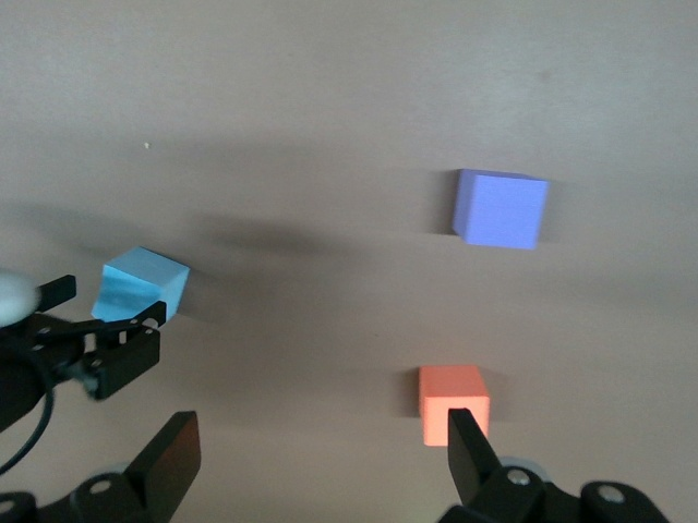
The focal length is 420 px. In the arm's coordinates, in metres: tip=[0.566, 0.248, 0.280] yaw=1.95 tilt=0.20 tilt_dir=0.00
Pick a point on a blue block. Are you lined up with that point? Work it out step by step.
Blue block: pixel (500, 206)
Spot straight below the gripper: (358, 239)
Gap right in the picture ~ 0.121 m
Gap up in the picture ~ 0.044 m
Picture right, in the arm's axes = (cos(yaw), sin(yaw)) = (cos(1.95), sin(1.95)) = (-0.370, 0.929)
Picture up, in the arm's axes = (-sin(yaw), cos(yaw)) = (-0.929, -0.370)
Move = gap right * picture right + gap up * picture up = 0.121 * (-0.370, 0.929) + 0.044 * (-0.929, -0.370) = (-0.086, 0.096) m
New position = tip + move = (0.566, 0.248) + (-0.086, 0.096) = (0.480, 0.344) m
Distance to move = sqrt((-0.086)**2 + 0.096**2) = 0.129 m
Lined up (within 0.02 m)? 0.129 >= 0.02, so no
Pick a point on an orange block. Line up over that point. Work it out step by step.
Orange block: pixel (454, 386)
Spot straight below the gripper: (358, 239)
Gap right in the picture ~ 0.099 m
Gap up in the picture ~ -0.148 m
Picture right, in the arm's axes = (cos(yaw), sin(yaw)) = (cos(1.95), sin(1.95)) = (-0.370, 0.929)
Picture up, in the arm's axes = (-sin(yaw), cos(yaw)) = (-0.929, -0.370)
Move = gap right * picture right + gap up * picture up = 0.099 * (-0.370, 0.929) + (-0.148) * (-0.929, -0.370) = (0.101, 0.147) m
New position = tip + move = (0.566, 0.248) + (0.101, 0.147) = (0.667, 0.395) m
Distance to move = sqrt(0.101**2 + 0.147**2) = 0.178 m
Lined up to begin with (within 0.02 m)? 0.178 >= 0.02, so no
